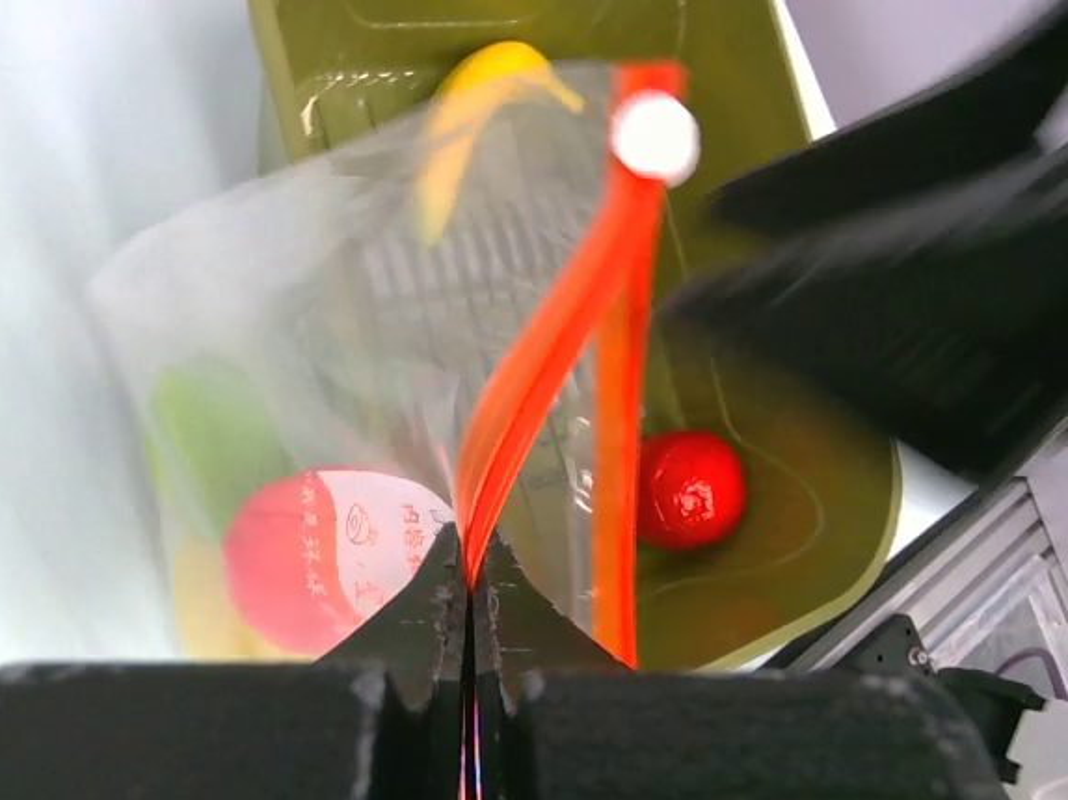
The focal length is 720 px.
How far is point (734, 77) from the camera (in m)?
0.405
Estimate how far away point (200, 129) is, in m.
0.409
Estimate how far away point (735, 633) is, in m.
0.353
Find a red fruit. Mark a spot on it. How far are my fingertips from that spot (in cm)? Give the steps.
Where the fingertips would meet: at (468, 529), depth ≈ 14.9 cm
Red fruit: at (689, 473), depth ≈ 43.2 cm
Forward = object depth − fingertip depth = 43.2 − 14.9 = 28.3 cm
Right of the fingertips ≈ 13.0 cm
Down from the fingertips ≈ 0.0 cm
Distance = √(forward² + right² + down²) = √(28.3² + 13.0² + 0.0²) = 31.1 cm
